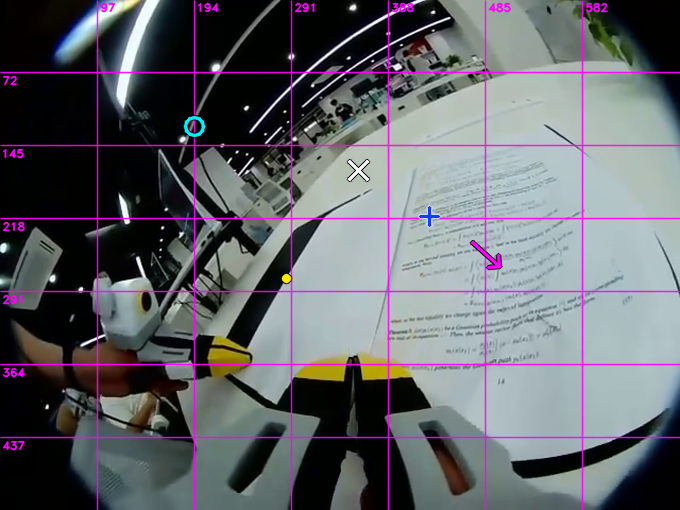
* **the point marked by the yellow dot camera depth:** 30.5 centimeters
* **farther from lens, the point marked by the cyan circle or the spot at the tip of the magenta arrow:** The point marked by the cyan circle
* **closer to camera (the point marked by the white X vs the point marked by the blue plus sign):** The point marked by the blue plus sign
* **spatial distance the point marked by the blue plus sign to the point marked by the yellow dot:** 20.8 centimeters
